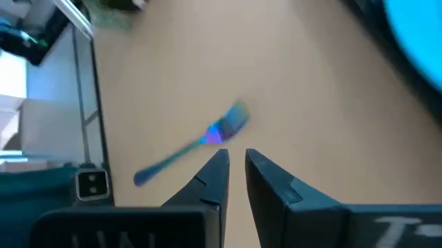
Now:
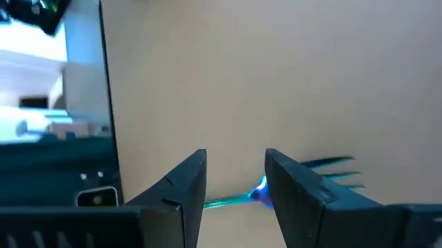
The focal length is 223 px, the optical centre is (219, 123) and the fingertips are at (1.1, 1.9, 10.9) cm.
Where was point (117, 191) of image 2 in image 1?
[107, 174]
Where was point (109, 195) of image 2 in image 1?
[101, 175]
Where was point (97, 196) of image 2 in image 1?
[91, 175]
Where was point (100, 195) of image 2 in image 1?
[93, 175]
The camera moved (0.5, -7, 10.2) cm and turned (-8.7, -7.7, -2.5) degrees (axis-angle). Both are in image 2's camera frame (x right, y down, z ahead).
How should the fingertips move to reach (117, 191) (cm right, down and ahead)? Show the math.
In image 1: (107, 174)
Lens distortion: small
Corrected for the turn = (107, 174) rotated by (8.7, 7.7, 2.5) degrees = (143, 134)
Parallax in y = 134 - 191 = -57 px
Pixels from centre = 134 - 123 = 11 px
Depth = (focal length * move down - pixels from centre * move ahead) / parallax = (223 * (-7) - 11 * 10.2) / (-57) = (-1561 - 112.2) / (-57) = -1673.2 / (-57) = 29.4 cm
Right of the camera ~ -13.4 cm
Down from the camera ~ 9.1 cm
Offset = (right, down, depth) - fingertips = (-13.4, 9.1, 29.4) - (1.1, 1.9, 10.9) = (-14.5, 7.2, 18.5) cm
Between the fingers? no
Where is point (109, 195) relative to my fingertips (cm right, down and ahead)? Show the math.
In image 1: (101, 175)
Lens distortion: small
Corrected for the turn = (101, 175) rotated by (8.7, 7.7, 2.5) degrees = (138, 134)
Parallax in y = 134 - 195 = -61 px
Pixels from centre = 134 - 123 = 11 px
Depth = (focal length * move down - pixels from centre * move ahead) / parallax = (223 * (-7) - 11 * 10.2) / (-61) = (-1561 - 112.2) / (-61) = -1673.2 / (-61) = 27.4 cm
Right of the camera ~ -13.6 cm
Down from the camera ~ 9.0 cm
Offset = (right, down, depth) - fingertips = (-13.6, 9.0, 27.4) - (1.1, 1.9, 10.9) = (-14.7, 7.1, 16.5) cm
Between the fingers? no
